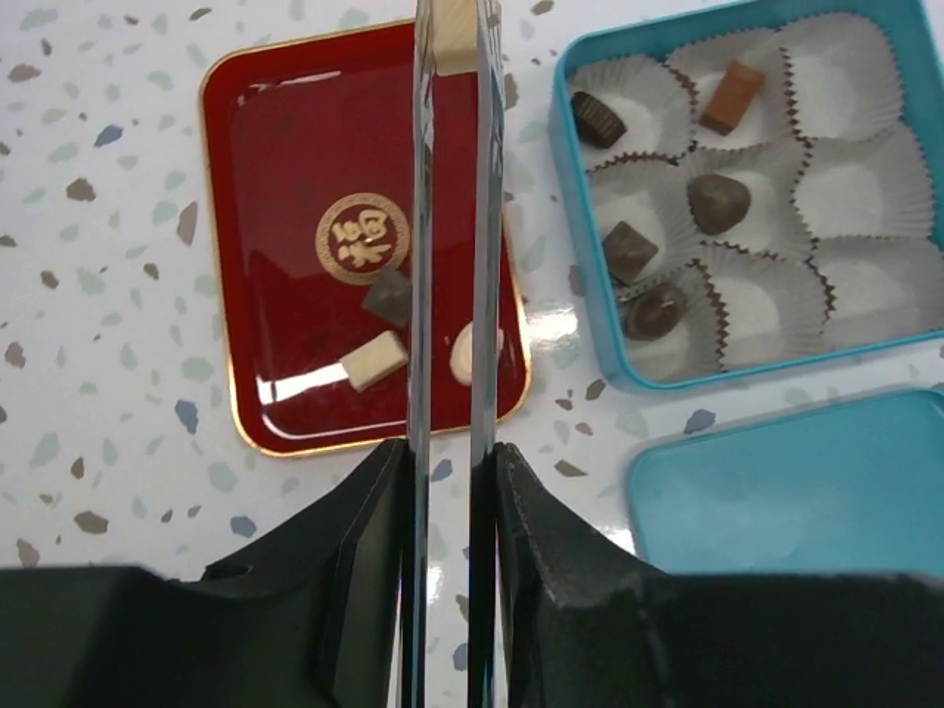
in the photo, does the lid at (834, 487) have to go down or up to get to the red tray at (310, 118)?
Up
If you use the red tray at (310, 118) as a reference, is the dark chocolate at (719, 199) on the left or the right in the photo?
Right
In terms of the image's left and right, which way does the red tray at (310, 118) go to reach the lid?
Right
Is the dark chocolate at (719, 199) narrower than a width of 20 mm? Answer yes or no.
No
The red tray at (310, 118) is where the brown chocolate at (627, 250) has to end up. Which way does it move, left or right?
Left
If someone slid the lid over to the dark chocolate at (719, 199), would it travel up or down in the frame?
Up
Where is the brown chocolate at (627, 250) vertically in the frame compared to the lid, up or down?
Up
